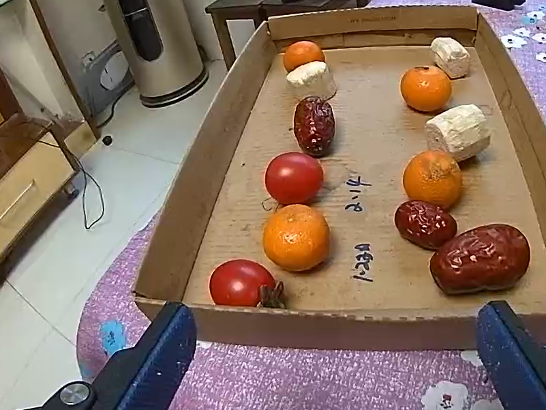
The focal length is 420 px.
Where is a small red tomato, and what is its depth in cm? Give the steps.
Pixel: (293, 174)
Edge pixels: (264, 178), (323, 178)
Apparent span = 323 - 264 = 59 px
Real span ≈ 3.2 cm
Distance = focal length * real span / apparent span = 420 * 3.2 / 59 = 22.8 cm
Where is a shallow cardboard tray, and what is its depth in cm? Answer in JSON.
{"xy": [217, 205], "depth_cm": 25.4}
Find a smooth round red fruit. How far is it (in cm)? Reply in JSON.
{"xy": [236, 282], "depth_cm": 18.0}
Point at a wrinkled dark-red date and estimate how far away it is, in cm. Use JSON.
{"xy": [486, 258], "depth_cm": 17.3}
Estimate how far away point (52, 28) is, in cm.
150.6
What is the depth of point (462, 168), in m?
0.249
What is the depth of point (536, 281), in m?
0.190
